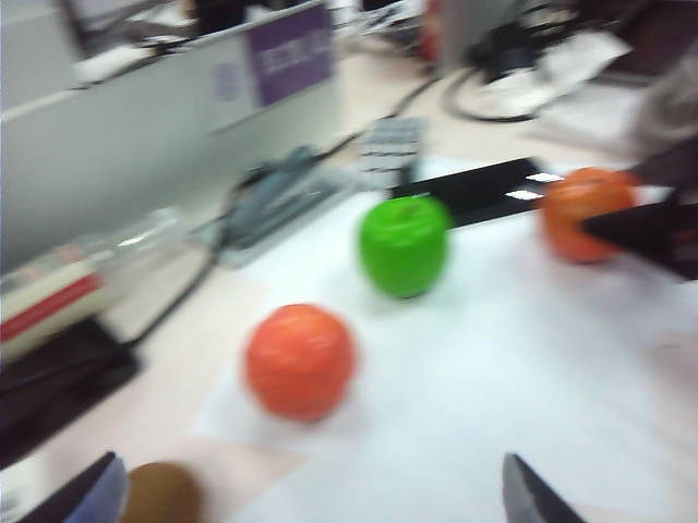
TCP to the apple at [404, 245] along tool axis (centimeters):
26.4
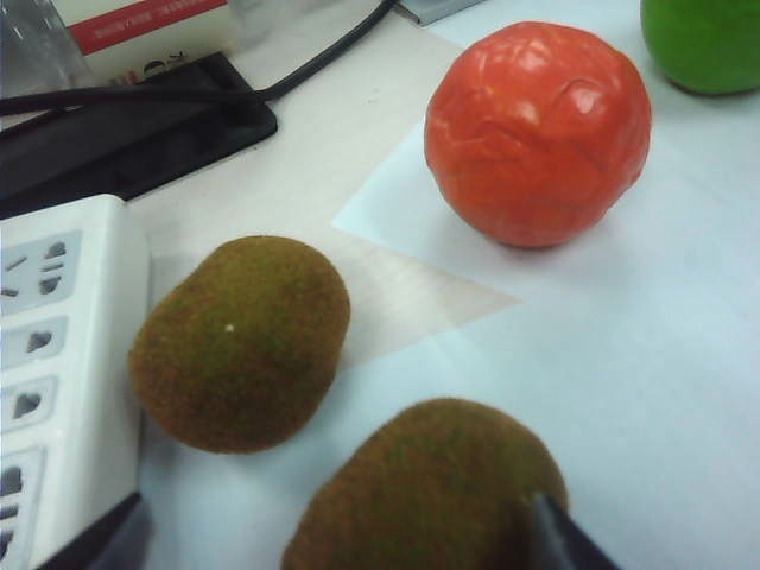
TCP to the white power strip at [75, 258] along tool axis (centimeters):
10.9
